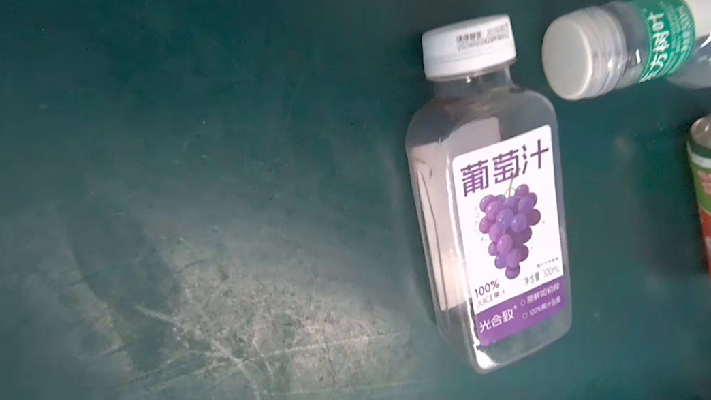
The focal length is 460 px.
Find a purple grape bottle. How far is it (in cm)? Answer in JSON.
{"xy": [481, 136], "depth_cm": 19.8}
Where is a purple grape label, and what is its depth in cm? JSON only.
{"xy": [503, 176], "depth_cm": 20.5}
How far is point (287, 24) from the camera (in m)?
0.199
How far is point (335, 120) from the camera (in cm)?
21.5
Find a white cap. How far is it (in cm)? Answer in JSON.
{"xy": [467, 48], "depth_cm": 19.1}
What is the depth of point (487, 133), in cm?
19.8
